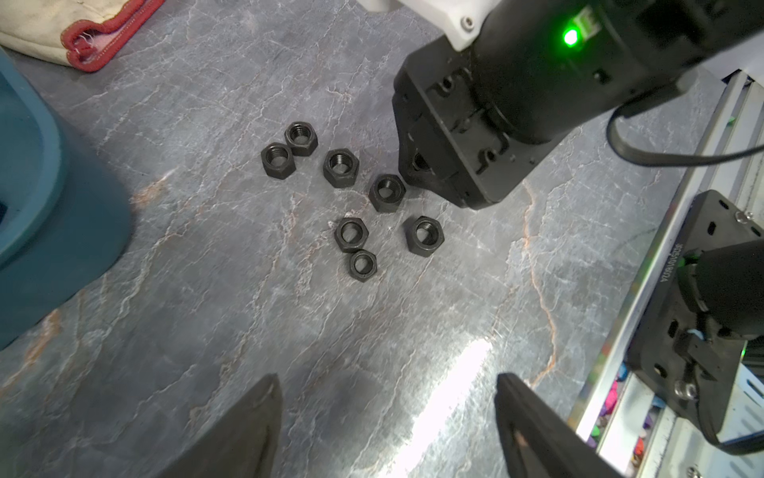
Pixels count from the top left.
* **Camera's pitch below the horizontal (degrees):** 70
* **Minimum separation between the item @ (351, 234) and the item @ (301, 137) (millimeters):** 56
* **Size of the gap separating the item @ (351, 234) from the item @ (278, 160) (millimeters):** 51
